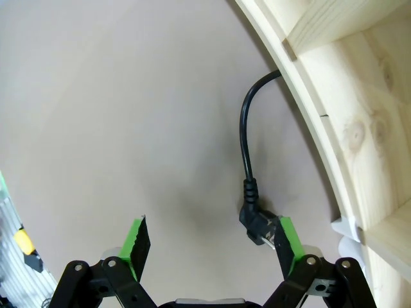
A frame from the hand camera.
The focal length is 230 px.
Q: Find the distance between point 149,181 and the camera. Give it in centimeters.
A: 25.2
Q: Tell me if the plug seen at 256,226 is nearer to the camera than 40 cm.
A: Yes.
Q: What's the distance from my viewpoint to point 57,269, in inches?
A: 10.8
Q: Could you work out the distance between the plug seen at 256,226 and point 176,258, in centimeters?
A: 10.9
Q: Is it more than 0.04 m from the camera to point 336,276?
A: Yes.
